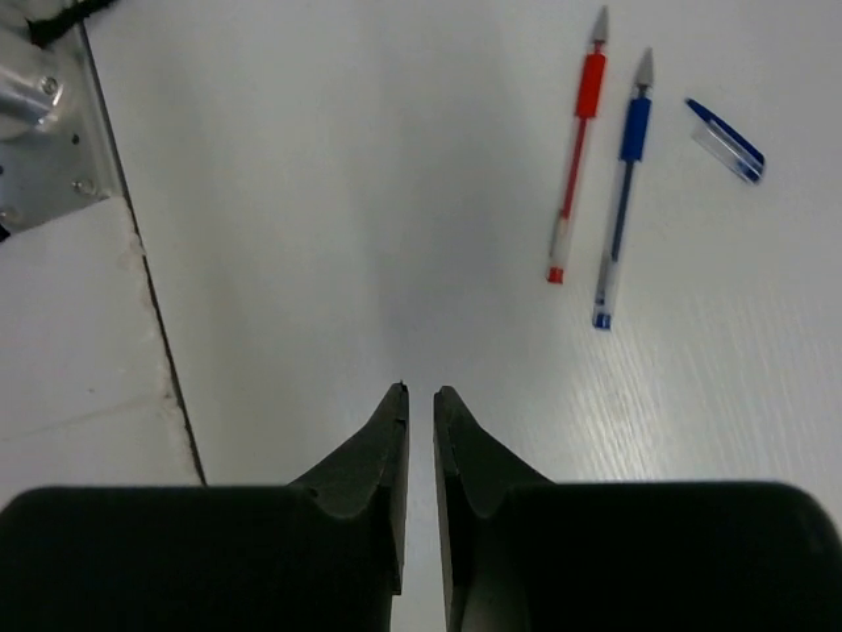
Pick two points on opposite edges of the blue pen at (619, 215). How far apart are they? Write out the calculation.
Physical span ~ 13.8 cm
Edge pixels: (600, 327), (649, 49)
Span in the image = sqrt((649 - 600)**2 + (327 - 49)**2) = 282 px
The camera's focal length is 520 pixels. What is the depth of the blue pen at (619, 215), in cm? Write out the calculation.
Distance = focal length * physical span / span in the image = 520 * 13.8 / 282 = 25.4 cm
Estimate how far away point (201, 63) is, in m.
0.302
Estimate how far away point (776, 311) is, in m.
0.246
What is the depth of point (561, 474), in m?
0.271
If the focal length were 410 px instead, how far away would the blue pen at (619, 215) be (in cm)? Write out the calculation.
Distance = focal length * physical span / span in the image = 410 * 13.8 / 282 = 20.1 cm
